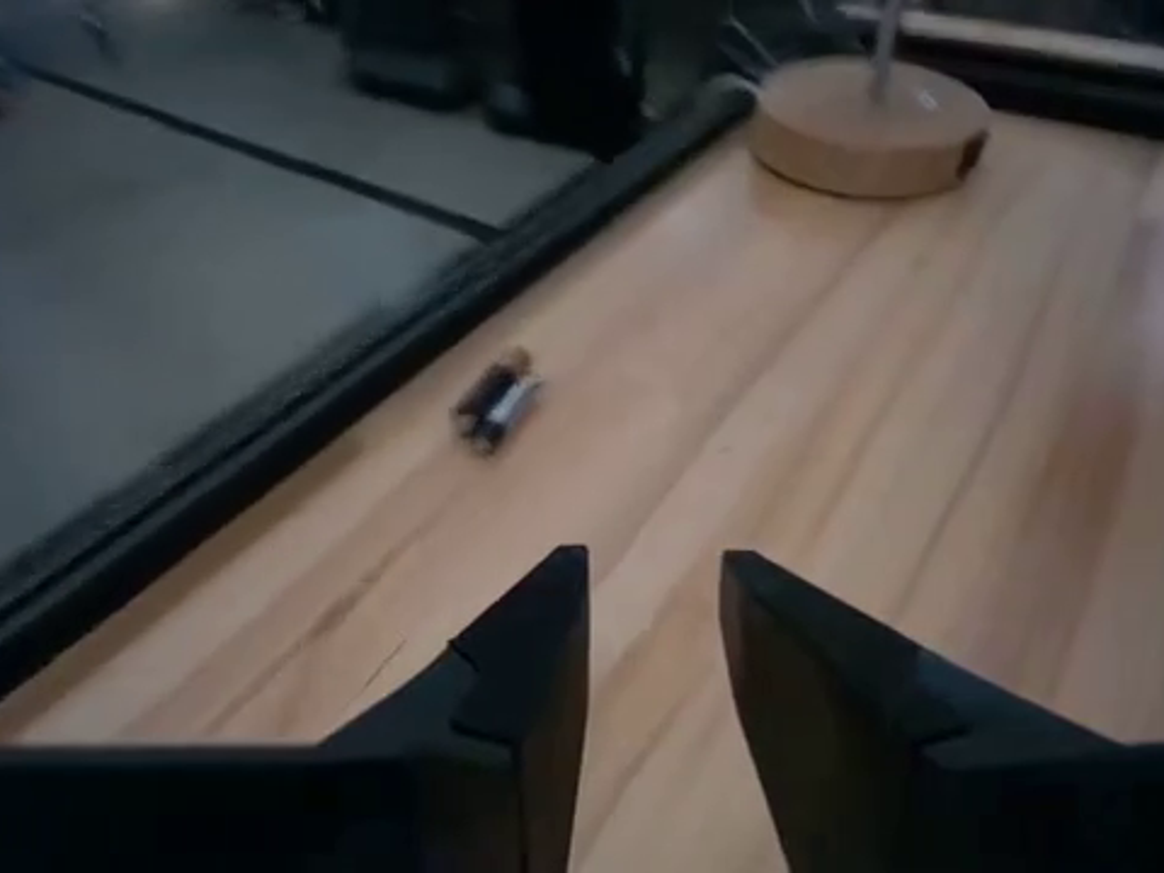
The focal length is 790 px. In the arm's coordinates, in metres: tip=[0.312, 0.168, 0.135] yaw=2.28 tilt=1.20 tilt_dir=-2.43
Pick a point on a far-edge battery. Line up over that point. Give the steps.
Far-edge battery: pixel (488, 396)
Going straight down, the gripper lands: below the picture
Gap right in the picture ~ -0.050 m
Gap up in the picture ~ 0.193 m
Picture right, in the arm's axes = (cos(yaw), sin(yaw)) = (cos(2.28), sin(2.28)) = (-0.651, 0.759)
Picture up, in the arm's axes = (-sin(yaw), cos(yaw)) = (-0.759, -0.651)
Move = gap right * picture right + gap up * picture up = -0.050 * (-0.651, 0.759) + 0.193 * (-0.759, -0.651) = (-0.114, -0.164) m
Goal = tip + move = (0.312, 0.168) + (-0.114, -0.164) = (0.198, 0.004) m
Length of the move = sqrt((-0.114)**2 + (-0.164)**2) = 0.200 m
Lined up before the move (within 0.02 m)? 0.200 >= 0.02, so no
